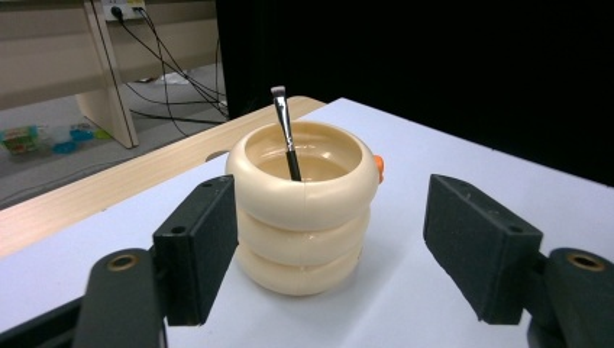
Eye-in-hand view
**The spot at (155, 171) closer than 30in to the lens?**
yes

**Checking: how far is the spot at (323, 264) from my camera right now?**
8.4in

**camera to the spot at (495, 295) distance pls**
2.8in

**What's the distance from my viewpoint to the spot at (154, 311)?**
2.0in

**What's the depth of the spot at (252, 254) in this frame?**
8.7in

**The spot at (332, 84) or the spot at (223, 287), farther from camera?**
the spot at (332, 84)

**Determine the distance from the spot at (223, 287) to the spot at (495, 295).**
8.0in

